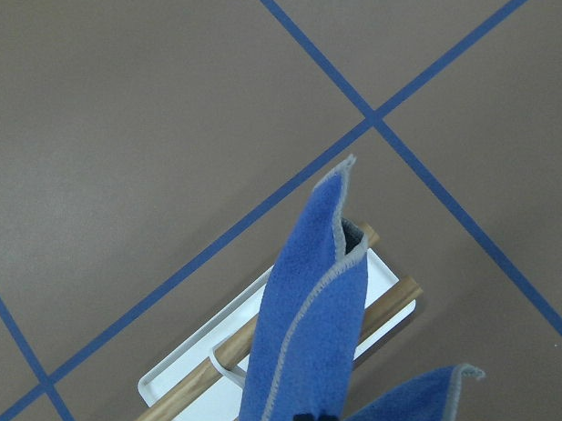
From this vantage point, how far off is pixel 463,251, in mm? 362
What distance separates pixel 298,253 from the camera, in mm? 202
Find the depth of pixel 401,169. I need it in mm. 379
closer to camera: pixel 299,258 or pixel 10,116? pixel 299,258
How far off is pixel 558,192 from whoever took this picture, in mm? 356
